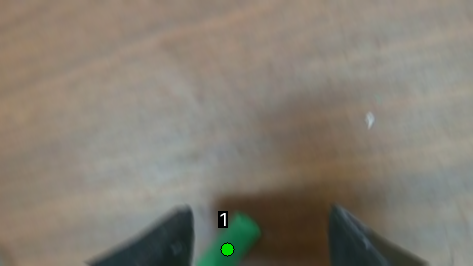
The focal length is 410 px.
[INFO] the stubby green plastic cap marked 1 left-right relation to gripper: left
